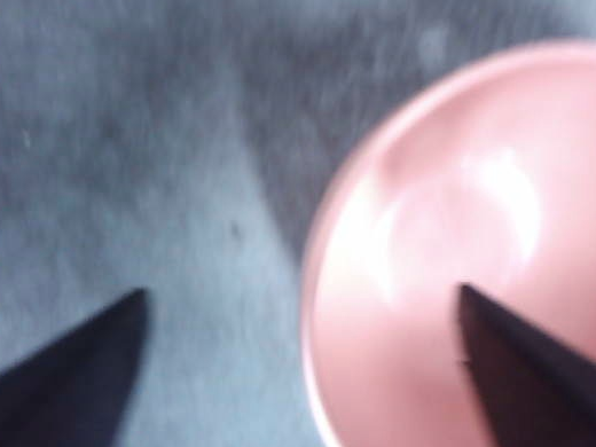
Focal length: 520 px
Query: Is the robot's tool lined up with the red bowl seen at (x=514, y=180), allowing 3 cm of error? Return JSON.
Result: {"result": false}
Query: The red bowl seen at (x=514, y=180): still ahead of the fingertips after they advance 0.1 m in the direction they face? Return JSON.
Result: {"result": false}
